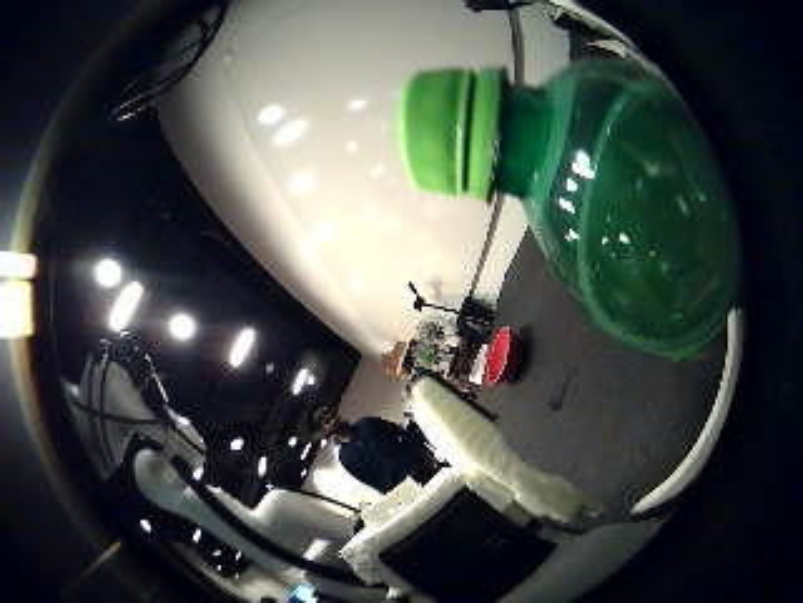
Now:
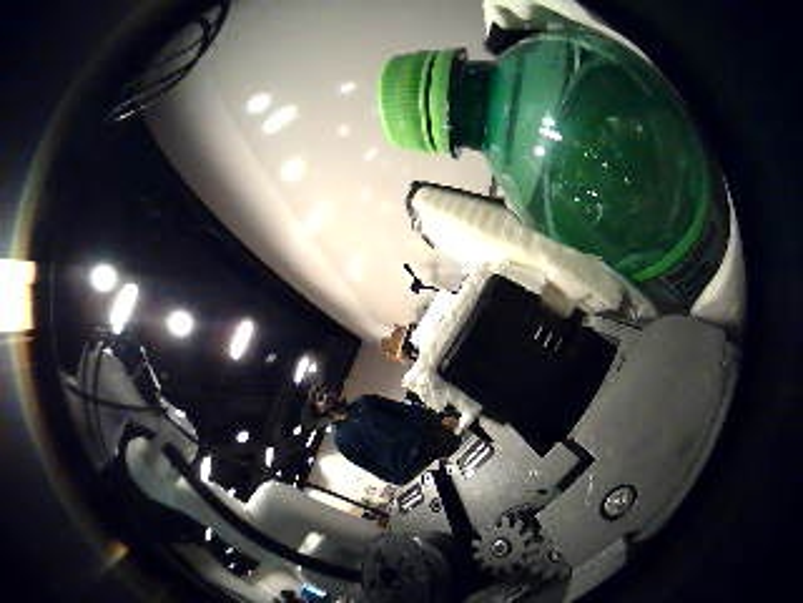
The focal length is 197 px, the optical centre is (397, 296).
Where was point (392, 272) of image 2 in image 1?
[394, 290]
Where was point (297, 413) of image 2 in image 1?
[294, 424]
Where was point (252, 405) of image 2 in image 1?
[249, 413]
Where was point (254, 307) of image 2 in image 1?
[256, 316]
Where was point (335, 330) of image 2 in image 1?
[334, 342]
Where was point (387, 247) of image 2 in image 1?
[390, 265]
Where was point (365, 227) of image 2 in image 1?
[369, 243]
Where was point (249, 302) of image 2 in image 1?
[251, 311]
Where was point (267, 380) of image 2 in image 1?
[265, 389]
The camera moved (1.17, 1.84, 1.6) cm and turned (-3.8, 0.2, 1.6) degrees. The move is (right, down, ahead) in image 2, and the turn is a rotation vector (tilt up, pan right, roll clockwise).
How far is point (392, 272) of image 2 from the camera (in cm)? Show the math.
Match in image 1: (394, 290)
Lens distortion: small
With the camera's turn undone = (394, 290) rotated by (3.8, -0.2, -1.6) degrees = (393, 277)
Shift in y = 277 - 272 = 5 px, too small to triangulate
Depth ≈ 156.4 cm
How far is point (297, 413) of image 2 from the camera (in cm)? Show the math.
Match in image 1: (294, 424)
Lens distortion: too large to triangulate
Depth ≈ 400.5 cm
